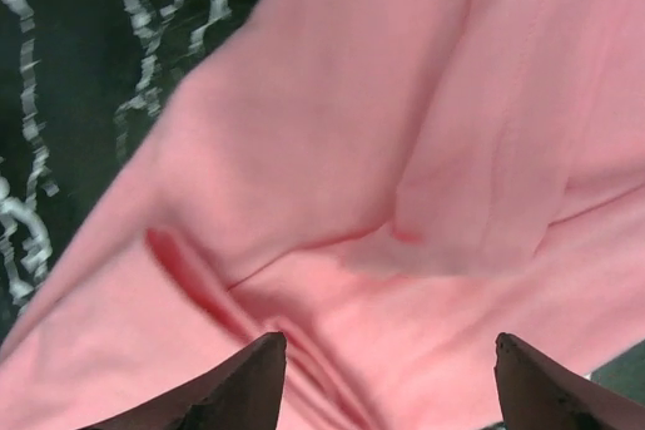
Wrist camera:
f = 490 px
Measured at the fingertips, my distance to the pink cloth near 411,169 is 6.6cm.
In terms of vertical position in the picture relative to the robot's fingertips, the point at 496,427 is further down.
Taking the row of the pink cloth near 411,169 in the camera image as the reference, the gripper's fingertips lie below it.
